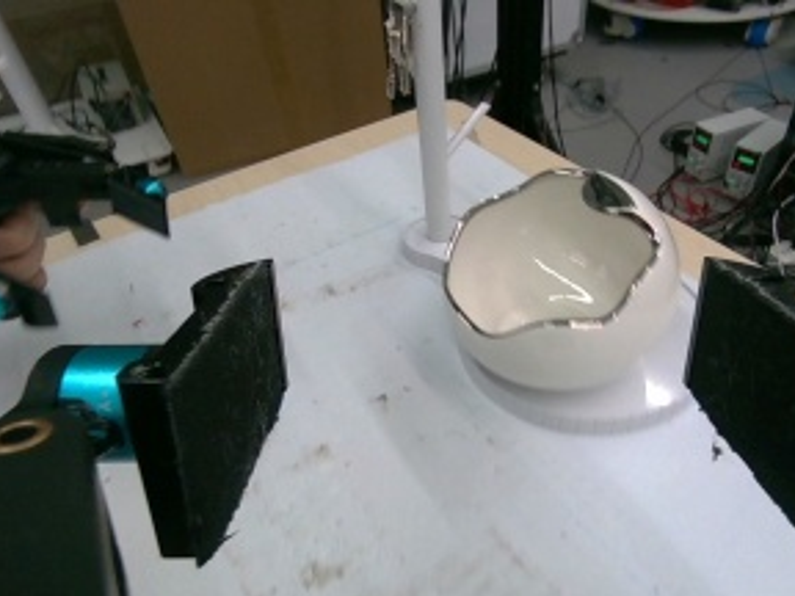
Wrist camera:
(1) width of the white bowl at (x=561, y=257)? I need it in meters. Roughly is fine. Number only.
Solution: 0.13
